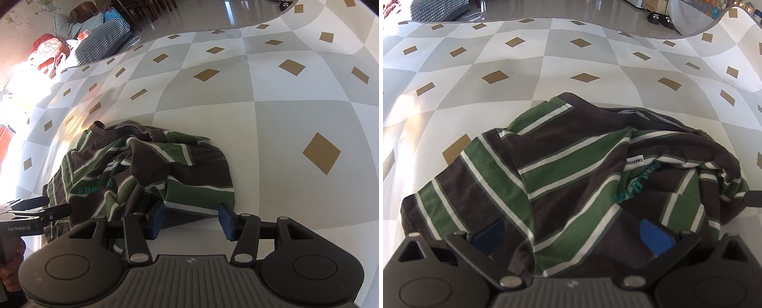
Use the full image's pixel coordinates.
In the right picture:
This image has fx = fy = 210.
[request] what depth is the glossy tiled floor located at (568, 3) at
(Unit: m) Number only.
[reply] 1.891
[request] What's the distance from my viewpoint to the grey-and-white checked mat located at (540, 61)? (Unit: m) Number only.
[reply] 0.416
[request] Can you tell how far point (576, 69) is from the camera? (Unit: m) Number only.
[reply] 0.408
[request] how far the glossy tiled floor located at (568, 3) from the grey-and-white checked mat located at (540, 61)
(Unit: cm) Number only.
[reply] 209.8
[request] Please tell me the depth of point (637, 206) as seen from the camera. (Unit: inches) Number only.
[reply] 7.6
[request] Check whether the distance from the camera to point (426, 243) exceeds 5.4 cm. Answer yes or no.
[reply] yes
